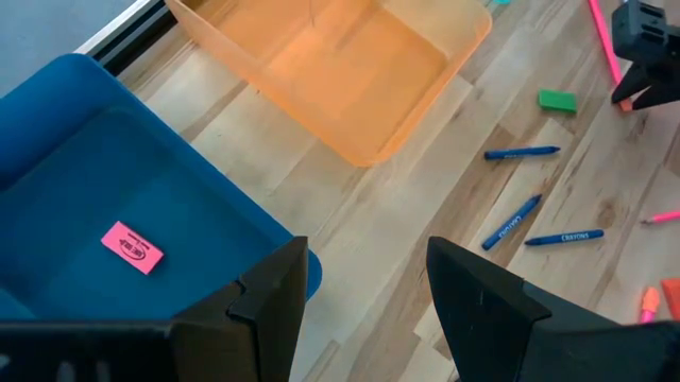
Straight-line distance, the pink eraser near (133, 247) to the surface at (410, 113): 284 mm.
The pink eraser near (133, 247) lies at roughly 283 mm from the camera.
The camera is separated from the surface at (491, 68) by 385 mm.
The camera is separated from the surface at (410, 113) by 354 mm.
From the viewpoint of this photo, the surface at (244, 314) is 60 mm away.
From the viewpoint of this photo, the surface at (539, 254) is 346 mm away.
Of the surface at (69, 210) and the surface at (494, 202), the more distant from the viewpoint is the surface at (494, 202).
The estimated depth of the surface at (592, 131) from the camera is 387 mm.
